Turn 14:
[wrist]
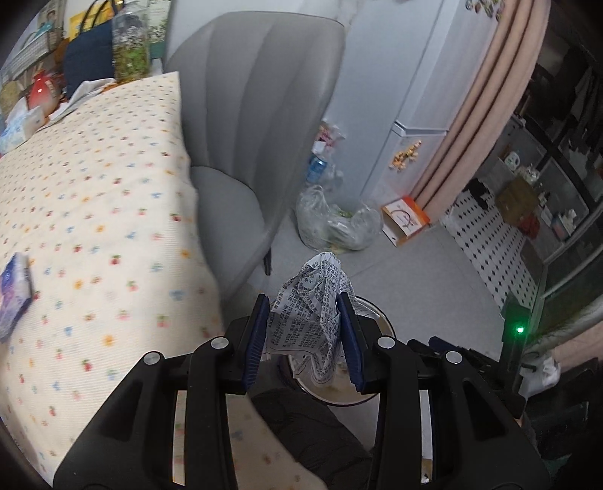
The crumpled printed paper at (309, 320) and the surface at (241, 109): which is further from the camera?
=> Farther: the surface at (241, 109)
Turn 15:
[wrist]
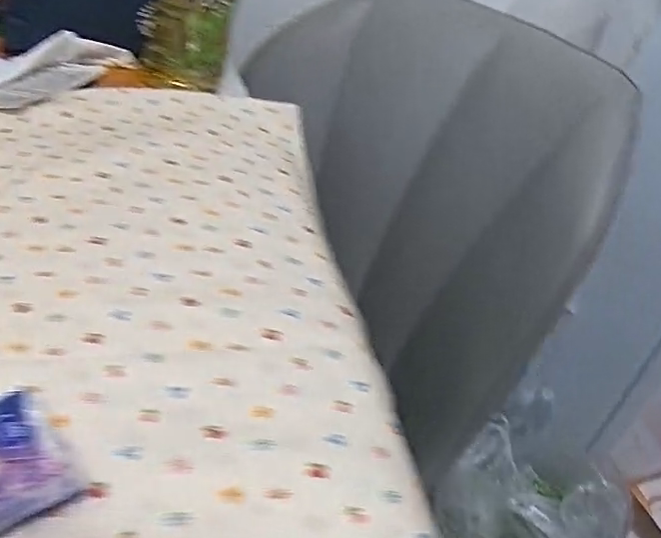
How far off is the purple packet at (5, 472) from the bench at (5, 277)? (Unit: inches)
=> 6 in or so.
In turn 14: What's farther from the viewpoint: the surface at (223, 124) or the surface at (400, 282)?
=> The surface at (400, 282).
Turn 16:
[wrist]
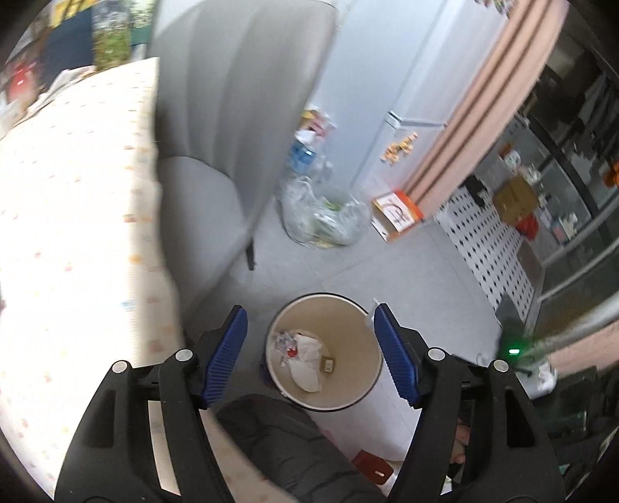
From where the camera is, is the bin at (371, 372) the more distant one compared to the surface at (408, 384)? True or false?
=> true
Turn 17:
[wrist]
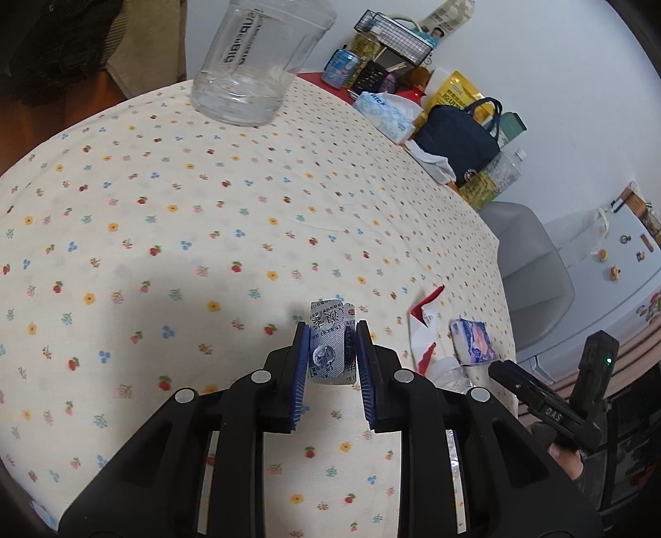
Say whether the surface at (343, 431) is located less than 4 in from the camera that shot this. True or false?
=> false
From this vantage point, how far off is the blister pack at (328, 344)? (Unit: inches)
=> 4 in or so.
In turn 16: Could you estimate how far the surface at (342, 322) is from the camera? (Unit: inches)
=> 22 in or so.
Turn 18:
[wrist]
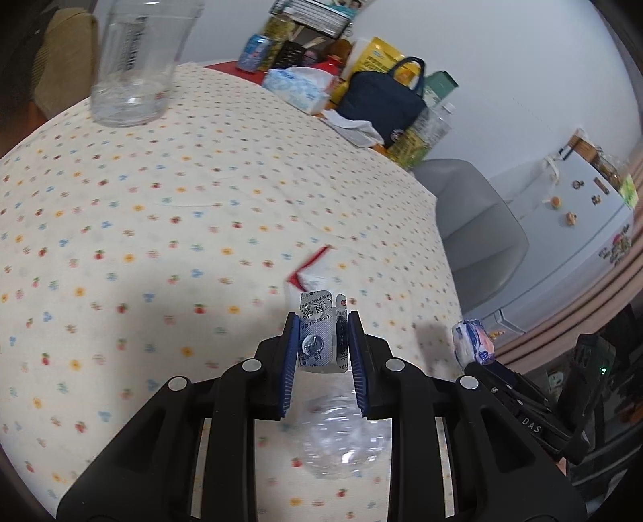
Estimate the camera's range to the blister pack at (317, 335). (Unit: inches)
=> The camera is 4 in from the blister pack at (317, 335).
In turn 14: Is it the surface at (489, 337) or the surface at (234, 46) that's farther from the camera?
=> The surface at (489, 337) is the farther one.
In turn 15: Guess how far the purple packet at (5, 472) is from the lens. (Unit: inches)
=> Its depth is about 7 in.
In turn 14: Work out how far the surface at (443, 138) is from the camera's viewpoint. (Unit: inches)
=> Roughly 37 in from the viewpoint.
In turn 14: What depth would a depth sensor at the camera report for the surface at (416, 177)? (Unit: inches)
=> The surface at (416, 177) sits about 45 in away.
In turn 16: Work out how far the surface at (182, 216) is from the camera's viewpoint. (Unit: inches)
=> Maybe 18 in.
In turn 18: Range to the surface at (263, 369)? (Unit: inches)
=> That's 3 in.
